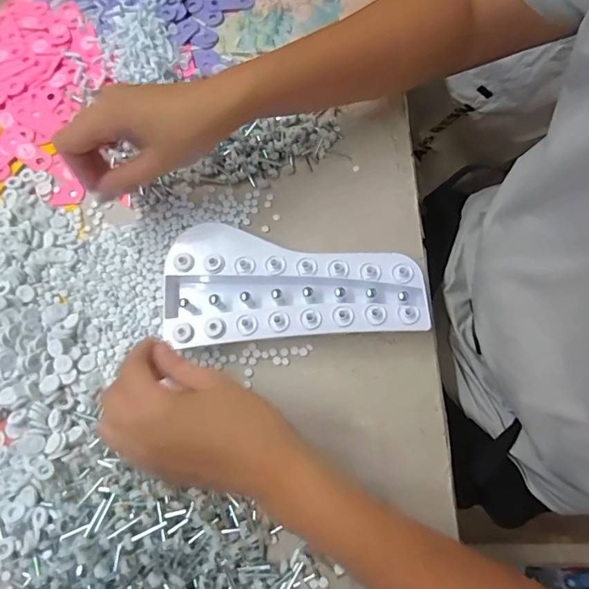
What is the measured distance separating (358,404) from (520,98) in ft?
2.367

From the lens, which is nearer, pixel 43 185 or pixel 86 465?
pixel 86 465

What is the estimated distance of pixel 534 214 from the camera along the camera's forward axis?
14.03 inches

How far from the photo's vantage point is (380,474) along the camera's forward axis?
0.356m

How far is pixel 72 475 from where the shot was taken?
0.356 m

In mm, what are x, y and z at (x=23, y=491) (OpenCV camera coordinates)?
(-218, 158, 353)

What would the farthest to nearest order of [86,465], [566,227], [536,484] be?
[536,484], [86,465], [566,227]

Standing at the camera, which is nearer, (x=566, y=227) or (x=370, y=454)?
(x=566, y=227)

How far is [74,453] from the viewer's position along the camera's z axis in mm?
364

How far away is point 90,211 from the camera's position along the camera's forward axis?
0.451 metres

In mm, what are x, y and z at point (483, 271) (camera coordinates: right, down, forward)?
(180, -22, 418)

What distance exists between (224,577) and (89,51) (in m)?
0.554

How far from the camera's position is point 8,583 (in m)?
0.350

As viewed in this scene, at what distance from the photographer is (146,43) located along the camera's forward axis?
48.1cm

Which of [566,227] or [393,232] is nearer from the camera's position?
[566,227]

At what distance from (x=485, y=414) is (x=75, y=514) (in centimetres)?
37.0

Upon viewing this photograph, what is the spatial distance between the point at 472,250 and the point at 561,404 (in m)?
0.193

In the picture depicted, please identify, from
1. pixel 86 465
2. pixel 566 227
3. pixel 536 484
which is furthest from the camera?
pixel 536 484

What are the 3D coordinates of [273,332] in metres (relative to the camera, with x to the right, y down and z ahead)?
(-0.018, 0.032, 0.372)

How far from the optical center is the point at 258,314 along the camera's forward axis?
377 millimetres

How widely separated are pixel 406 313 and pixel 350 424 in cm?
10.7

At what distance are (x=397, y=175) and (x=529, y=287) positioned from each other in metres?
0.169

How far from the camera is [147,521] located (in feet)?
1.073
